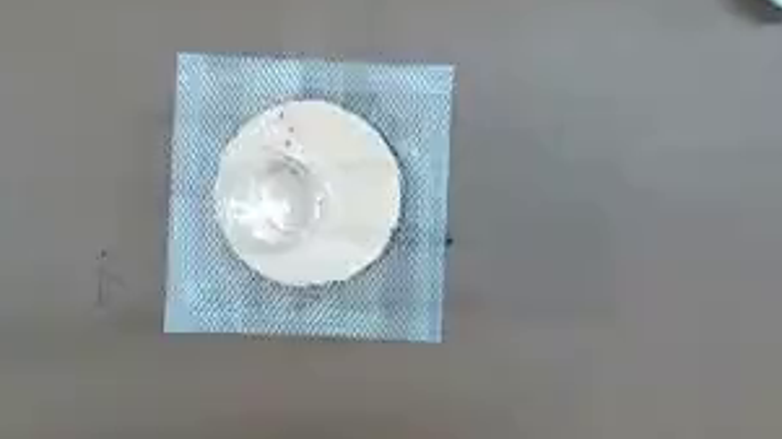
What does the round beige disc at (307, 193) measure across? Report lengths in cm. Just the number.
8.2
